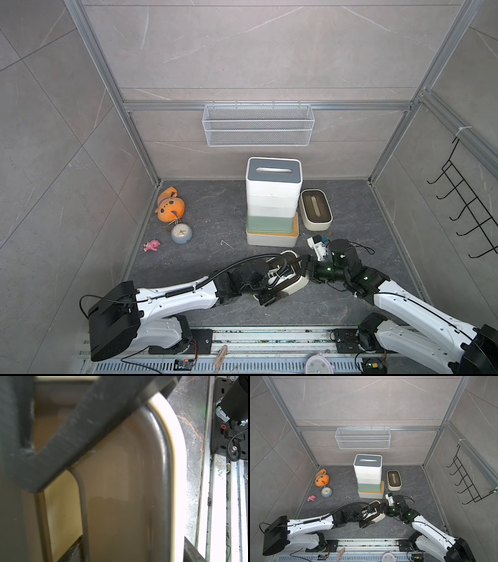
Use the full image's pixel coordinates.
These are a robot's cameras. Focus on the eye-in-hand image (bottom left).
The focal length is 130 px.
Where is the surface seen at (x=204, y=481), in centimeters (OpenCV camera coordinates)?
(14.3, 2.1, 22.6)

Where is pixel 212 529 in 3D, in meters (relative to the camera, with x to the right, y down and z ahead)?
(0.137, 0.088, 0.198)

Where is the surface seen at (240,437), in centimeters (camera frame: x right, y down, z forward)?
(21.8, -5.4, 23.6)

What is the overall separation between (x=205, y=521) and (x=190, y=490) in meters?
0.050

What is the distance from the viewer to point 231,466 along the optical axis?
0.774 ft

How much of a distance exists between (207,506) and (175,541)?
0.659ft

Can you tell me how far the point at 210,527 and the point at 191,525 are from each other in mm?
32

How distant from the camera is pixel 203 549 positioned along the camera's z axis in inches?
7.41

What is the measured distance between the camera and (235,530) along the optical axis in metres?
0.197

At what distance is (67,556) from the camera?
0.069m

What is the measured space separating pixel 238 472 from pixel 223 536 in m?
0.115

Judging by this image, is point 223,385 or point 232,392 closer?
point 232,392

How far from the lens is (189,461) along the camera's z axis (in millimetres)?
241

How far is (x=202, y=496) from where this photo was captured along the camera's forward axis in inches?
8.57

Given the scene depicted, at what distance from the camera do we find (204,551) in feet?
0.616

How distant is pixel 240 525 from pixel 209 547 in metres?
0.063

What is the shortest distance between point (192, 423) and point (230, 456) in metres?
0.094

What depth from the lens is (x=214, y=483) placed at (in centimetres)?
22.6

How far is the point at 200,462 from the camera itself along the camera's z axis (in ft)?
0.786
